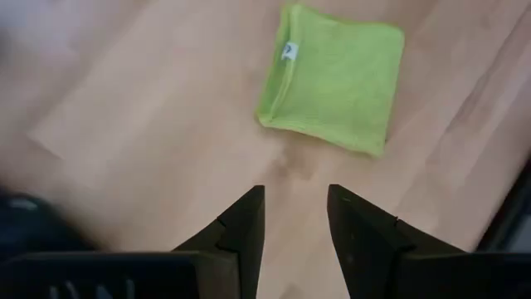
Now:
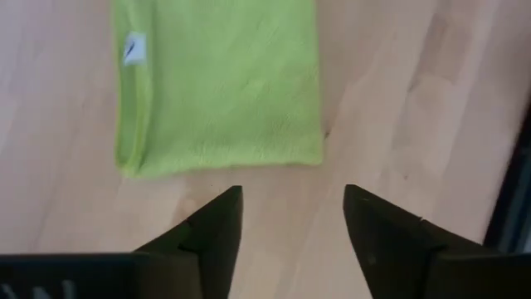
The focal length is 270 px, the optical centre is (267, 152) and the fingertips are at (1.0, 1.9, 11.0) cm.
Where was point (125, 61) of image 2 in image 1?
[282, 57]
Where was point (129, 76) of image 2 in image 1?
[278, 66]
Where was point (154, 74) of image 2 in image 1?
[294, 69]
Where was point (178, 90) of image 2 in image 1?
[305, 84]
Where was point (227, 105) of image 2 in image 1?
[331, 102]
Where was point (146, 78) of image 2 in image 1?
[291, 70]
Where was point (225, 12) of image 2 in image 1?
[346, 47]
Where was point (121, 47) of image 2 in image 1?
[279, 48]
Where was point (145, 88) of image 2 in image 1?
[289, 76]
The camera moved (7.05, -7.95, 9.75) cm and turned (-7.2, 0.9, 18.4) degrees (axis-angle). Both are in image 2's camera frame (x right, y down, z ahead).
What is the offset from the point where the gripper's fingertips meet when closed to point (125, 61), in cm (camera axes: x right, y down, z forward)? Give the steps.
Match in image 1: (282, 57)
Lens distortion: small
Without the rotation = (282, 57) rotated by (7.2, -0.9, -18.4) degrees = (240, 18)
Disparity in x = 240 − 125 = 115 px
Pixels from centre = 240 − 267 = -27 px
Depth = (focal length × move right − pixels from centre × move ahead) / disparity = (270 × 7.05 − (-27) × 9.75) / 115 = (1903.5 − (-263.25)) / 115 = 2166.75 / 115 = 18.8 cm
Right of the camera = (x − centre x) × depth / focal length = (125 − 267) × 18.8 / 270 = -9.9 cm
Down from the camera = (y − centre y) × depth / focal length = (61 − 152) × 18.8 / 270 = -6.3 cm
Offset = (right, down, depth) − fingertips = (-9.9, -6.3, 18.8) − (1.0, 1.9, 11.0) = (-10.9, -8.2, 7.8) cm
Between the fingers? no
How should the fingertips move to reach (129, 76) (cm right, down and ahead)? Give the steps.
Match in image 1: (278, 66)
Lens distortion: small
Without the rotation = (278, 66) rotated by (7.2, -0.9, -18.4) degrees = (240, 29)
Disparity in x = 240 − 129 = 111 px
Pixels from centre = 240 − 267 = -27 px
Depth = (focal length × move right − pixels from centre × move ahead) / disparity = (270 × 7.05 − (-27) × 9.75) / 111 = (1903.5 − (-263.25)) / 111 = 2166.75 / 111 = 19.5 cm
Right of the camera = (x − centre x) × depth / focal length = (129 − 267) × 19.5 / 270 = -10.0 cm
Down from the camera = (y − centre y) × depth / focal length = (76 − 152) × 19.5 / 270 = -5.5 cm
Offset = (right, down, depth) − fingertips = (-10.0, -5.5, 19.5) − (1.0, 1.9, 11.0) = (-11.0, -7.4, 8.5) cm
Between the fingers? no
